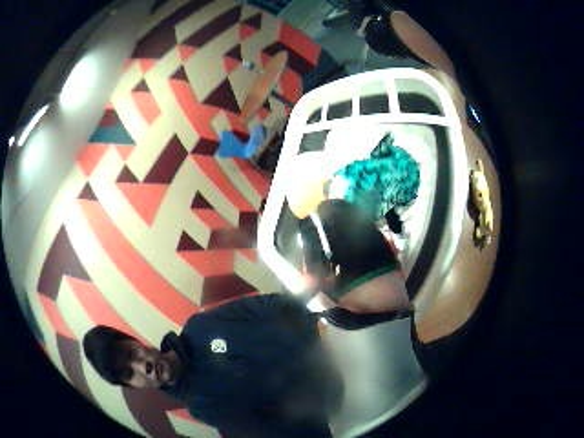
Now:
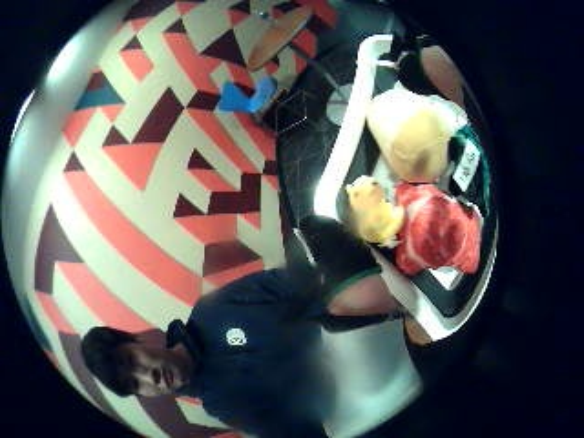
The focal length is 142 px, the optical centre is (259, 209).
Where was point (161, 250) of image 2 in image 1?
[164, 280]
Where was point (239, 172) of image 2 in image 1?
[237, 211]
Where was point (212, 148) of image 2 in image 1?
[213, 190]
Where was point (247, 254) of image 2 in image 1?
[243, 286]
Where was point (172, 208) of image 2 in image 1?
[176, 243]
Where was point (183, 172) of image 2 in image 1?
[187, 211]
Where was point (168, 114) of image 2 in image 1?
[174, 158]
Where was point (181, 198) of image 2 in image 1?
[184, 234]
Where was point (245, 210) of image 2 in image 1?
[242, 246]
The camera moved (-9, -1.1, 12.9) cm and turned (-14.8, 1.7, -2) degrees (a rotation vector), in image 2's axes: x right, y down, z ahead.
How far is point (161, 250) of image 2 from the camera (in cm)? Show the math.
Same point in image 1: (164, 280)
Lens distortion: too large to triangulate
Depth by eye ≈ 83.6 cm
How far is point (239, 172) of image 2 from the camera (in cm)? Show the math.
Same point in image 1: (237, 211)
Lens distortion: small
Without the rotation = (237, 211) rotated by (14.8, -1.7, 2) degrees = (232, 173)
Disparity in x = 232 - 239 = -7 px, too small to triangulate
Depth by eye ≈ 154.8 cm
